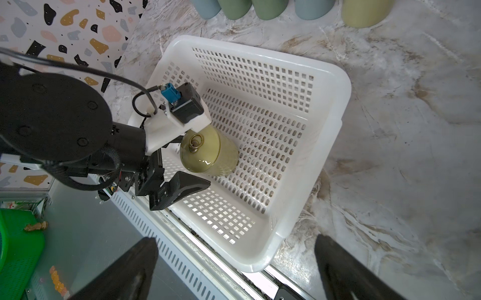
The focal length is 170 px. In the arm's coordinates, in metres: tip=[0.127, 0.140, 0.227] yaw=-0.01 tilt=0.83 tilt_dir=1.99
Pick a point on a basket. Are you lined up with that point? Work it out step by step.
Basket: pixel (335, 109)
Spot straight below the gripper: (278, 222)
Gap right in the image: about 0.074 m
Gap up in the image: about 0.120 m
Image right, in the arm's axes = (cos(yaw), sin(yaw)) = (cos(-0.01), sin(-0.01)) = (1.000, -0.010)
Image up, in the arm's axes = (-sin(yaw), cos(yaw)) = (0.010, 1.000)
Move = gap right * image right + gap up * image up = 0.074 * (1.000, -0.010) + 0.120 * (0.010, 1.000) = (0.075, 0.119) m
Target = tip + move = (0.127, 0.140) + (0.075, 0.119) = (0.202, 0.259) m
Distance to move = sqrt(0.075^2 + 0.119^2) = 0.141 m
Lined up (within 0.02 m)? 0.141 >= 0.02, so no
